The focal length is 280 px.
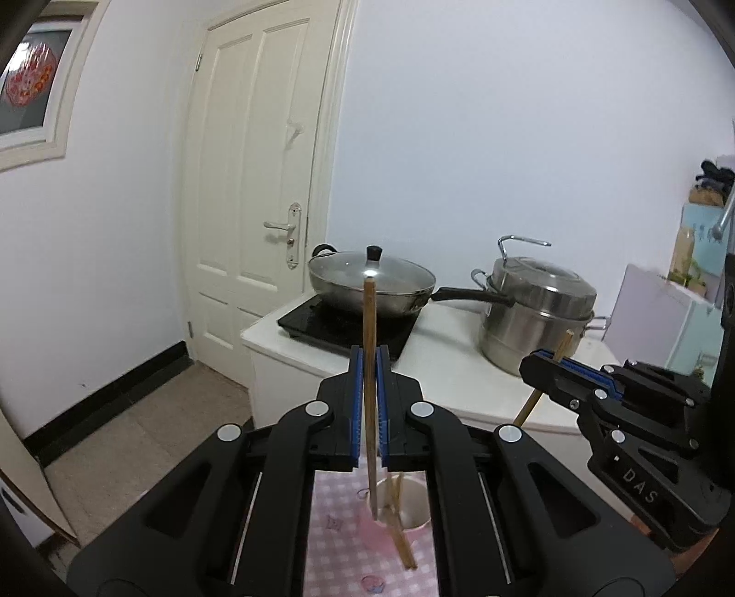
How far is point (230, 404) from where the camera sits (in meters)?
1.286

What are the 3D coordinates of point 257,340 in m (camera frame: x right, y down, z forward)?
(-0.251, 0.127, 0.596)

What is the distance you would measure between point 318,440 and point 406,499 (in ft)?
1.057

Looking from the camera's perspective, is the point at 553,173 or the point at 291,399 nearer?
the point at 291,399

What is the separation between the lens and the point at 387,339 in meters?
0.607

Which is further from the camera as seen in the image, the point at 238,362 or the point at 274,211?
the point at 238,362

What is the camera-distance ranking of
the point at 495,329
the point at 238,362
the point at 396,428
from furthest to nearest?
1. the point at 238,362
2. the point at 495,329
3. the point at 396,428

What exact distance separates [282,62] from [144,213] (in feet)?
3.306

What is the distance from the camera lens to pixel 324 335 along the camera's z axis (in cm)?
59.3

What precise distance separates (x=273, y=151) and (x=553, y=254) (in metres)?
1.071

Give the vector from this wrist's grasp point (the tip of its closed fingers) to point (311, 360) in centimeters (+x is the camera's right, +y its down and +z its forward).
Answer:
(-11.9, 12.4, 43.0)

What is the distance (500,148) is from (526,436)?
891 millimetres

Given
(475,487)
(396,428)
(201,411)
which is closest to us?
(475,487)

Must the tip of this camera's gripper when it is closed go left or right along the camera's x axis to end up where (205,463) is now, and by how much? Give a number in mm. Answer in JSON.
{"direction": "left", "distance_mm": 42}

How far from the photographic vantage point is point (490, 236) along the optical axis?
82.5 centimetres

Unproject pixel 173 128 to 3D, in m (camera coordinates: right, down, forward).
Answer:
(-1.061, -0.838, 1.091)

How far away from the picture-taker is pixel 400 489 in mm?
278

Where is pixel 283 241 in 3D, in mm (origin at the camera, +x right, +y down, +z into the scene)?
(-338, -164, 1077)

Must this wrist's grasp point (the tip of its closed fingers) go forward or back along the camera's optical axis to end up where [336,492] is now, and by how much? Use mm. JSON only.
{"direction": "forward", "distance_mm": 211}

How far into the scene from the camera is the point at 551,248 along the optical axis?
0.765 m

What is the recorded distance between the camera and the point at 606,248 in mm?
693

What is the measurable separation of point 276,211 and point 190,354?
3.894 ft

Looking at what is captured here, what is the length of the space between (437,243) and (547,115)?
1.908 ft

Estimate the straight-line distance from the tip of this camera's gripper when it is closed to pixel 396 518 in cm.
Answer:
29.4

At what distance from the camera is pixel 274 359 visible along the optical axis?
575 millimetres

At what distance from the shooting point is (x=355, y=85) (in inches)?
32.15

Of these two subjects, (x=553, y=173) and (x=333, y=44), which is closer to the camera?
(x=553, y=173)
